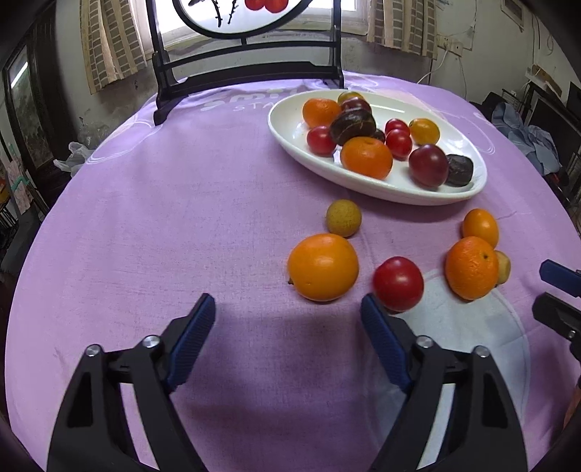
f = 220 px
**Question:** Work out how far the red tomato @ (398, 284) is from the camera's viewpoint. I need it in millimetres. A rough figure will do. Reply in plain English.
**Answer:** The camera is separated from the red tomato @ (398, 284) by 108 millimetres.

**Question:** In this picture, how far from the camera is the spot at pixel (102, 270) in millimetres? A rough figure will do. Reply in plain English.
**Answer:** Relative to the camera, the spot at pixel (102, 270) sits at a depth of 139 millimetres.

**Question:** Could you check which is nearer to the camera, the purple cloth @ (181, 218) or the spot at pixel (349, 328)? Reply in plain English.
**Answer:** Comparing the purple cloth @ (181, 218) and the spot at pixel (349, 328), the smaller distance from the camera belongs to the spot at pixel (349, 328).

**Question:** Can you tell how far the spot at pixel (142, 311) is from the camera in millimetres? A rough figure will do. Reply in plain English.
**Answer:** From the viewpoint of this photo, the spot at pixel (142, 311) is 122 millimetres away.

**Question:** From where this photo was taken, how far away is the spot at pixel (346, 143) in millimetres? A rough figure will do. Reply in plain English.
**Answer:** From the lens, the spot at pixel (346, 143) is about 164 millimetres away.

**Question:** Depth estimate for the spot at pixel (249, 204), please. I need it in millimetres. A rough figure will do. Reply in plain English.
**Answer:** In camera coordinates, the spot at pixel (249, 204) has a depth of 176 millimetres.

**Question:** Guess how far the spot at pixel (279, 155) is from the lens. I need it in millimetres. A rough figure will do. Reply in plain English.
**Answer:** Measured from the camera, the spot at pixel (279, 155) is 216 millimetres away.

